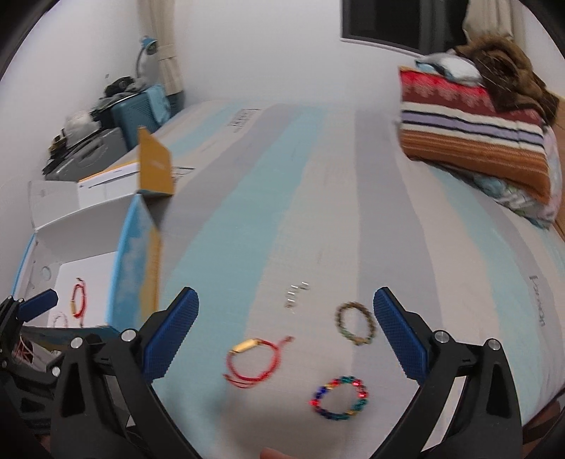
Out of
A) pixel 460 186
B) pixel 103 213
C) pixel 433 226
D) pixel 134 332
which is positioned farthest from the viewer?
pixel 460 186

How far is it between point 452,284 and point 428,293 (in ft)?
0.214

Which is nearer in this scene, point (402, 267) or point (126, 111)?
point (402, 267)

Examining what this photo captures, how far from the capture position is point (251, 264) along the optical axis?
34.6 cm

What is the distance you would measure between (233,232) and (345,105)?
3.269 ft

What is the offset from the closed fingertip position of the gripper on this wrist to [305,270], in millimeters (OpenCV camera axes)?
(25, 27, 209)

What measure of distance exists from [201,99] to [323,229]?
1.253 meters

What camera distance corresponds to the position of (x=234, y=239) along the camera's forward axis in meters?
0.388

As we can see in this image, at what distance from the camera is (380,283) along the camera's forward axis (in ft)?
1.046

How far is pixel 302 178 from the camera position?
0.556m

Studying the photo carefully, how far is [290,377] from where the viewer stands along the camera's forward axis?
8.77 inches

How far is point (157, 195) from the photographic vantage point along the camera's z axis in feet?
1.460

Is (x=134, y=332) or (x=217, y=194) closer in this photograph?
(x=134, y=332)

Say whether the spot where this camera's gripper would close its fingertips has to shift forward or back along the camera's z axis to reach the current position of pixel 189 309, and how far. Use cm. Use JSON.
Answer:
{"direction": "back", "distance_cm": 3.2}

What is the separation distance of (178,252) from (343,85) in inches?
43.46

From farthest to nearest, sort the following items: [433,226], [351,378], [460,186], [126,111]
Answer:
[126,111], [460,186], [433,226], [351,378]

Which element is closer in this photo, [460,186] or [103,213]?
[103,213]

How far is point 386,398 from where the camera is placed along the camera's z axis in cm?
19.2

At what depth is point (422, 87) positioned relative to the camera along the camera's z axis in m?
0.574

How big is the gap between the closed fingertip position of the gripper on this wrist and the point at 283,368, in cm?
16.9

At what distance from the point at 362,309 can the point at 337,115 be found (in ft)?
3.067

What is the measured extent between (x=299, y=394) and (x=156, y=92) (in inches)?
56.39

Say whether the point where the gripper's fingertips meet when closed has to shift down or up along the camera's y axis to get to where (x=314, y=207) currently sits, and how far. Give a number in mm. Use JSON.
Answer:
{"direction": "up", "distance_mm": 84}

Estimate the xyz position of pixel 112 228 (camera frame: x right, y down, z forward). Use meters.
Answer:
(-0.339, -0.002, 0.316)

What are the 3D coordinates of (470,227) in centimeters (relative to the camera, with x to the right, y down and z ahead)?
(46.8, -0.5, 41.6)

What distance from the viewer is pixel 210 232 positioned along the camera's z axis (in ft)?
1.317

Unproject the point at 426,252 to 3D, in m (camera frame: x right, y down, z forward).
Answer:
(0.268, 0.044, 0.363)
